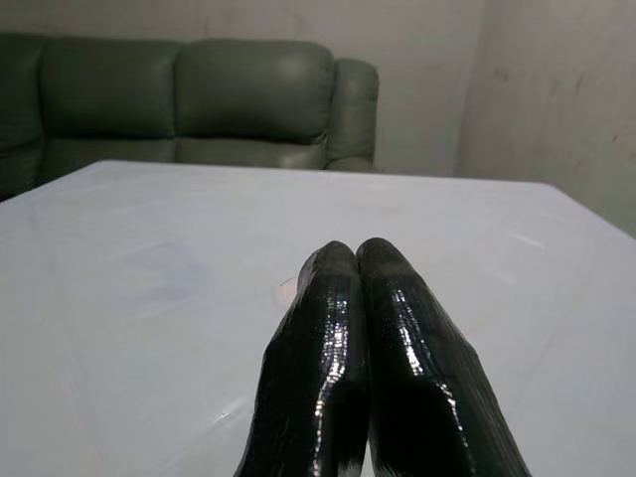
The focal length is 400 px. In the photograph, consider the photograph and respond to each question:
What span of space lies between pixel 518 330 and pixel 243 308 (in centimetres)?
20.1

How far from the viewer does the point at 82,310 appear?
0.288 m

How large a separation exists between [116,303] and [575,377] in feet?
1.036

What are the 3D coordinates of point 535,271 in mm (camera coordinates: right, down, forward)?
(204, 37, 380)

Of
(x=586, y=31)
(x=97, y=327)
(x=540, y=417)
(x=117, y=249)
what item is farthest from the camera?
(x=586, y=31)

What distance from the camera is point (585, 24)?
804mm

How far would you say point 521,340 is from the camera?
0.925 ft

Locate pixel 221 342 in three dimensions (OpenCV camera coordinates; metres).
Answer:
(-0.064, 0.072, 0.263)

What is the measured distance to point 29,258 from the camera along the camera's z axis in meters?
0.354

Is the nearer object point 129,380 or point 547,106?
point 129,380

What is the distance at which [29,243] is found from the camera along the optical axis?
38.1 cm

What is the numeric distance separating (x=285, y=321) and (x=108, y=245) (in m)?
0.371

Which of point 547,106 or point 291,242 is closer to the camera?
point 291,242

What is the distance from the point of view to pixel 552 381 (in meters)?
0.246

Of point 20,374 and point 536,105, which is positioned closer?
point 20,374

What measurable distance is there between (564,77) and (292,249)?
0.788m

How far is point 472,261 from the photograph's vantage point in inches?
15.43

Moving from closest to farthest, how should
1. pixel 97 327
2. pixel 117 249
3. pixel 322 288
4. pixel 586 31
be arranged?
pixel 322 288, pixel 97 327, pixel 117 249, pixel 586 31

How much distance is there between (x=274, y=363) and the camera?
0.205ft

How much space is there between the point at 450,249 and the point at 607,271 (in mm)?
148

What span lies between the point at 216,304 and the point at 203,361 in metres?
0.062

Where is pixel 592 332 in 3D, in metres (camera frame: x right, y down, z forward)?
(0.202, 0.074, 0.296)

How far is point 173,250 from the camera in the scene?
0.380 meters
